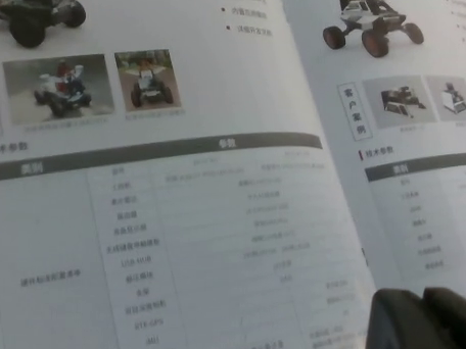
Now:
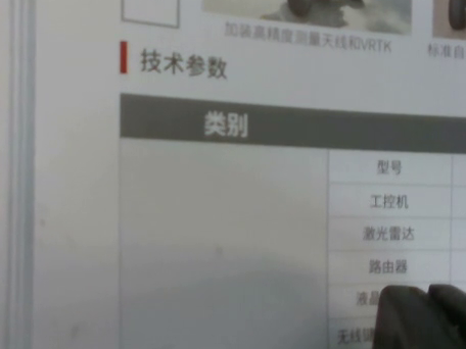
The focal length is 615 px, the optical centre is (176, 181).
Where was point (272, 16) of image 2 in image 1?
[46, 120]
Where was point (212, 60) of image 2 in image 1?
[20, 143]
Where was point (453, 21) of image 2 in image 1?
[135, 104]
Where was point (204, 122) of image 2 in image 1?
[21, 169]
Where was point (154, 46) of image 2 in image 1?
out of view
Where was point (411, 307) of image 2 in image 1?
on the gripper
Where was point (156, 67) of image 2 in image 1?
out of view
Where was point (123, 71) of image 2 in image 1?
out of view
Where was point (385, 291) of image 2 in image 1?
on the gripper
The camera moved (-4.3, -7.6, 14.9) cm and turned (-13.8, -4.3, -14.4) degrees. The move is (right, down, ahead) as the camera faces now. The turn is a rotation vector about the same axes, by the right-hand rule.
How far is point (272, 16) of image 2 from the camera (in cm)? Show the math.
In image 1: (46, 120)
Lens distortion: small
Without the rotation = (46, 120) rotated by (13.8, 4.3, 14.4) degrees = (126, -60)
Disparity in x = 126 - 272 = -146 px
Pixels from centre = 126 - 176 = -50 px
Depth = (focal length * move right - pixels from centre * move ahead) / disparity = (615 * (-4.3) - (-50) * 14.9) / (-146) = (-2644.5 - (-745)) / (-146) = -1899.5 / (-146) = 13.0 cm
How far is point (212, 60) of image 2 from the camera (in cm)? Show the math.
In image 1: (20, 143)
Lens distortion: small
Without the rotation = (20, 143) rotated by (13.8, 4.3, 14.4) degrees = (95, -42)
Disparity in x = 95 - 212 = -117 px
Pixels from centre = 95 - 176 = -81 px
Depth = (focal length * move right - pixels from centre * move ahead) / disparity = (615 * (-4.3) - (-81) * 14.9) / (-117) = (-2644.5 - (-1206.9)) / (-117) = -1437.6 / (-117) = 12.3 cm
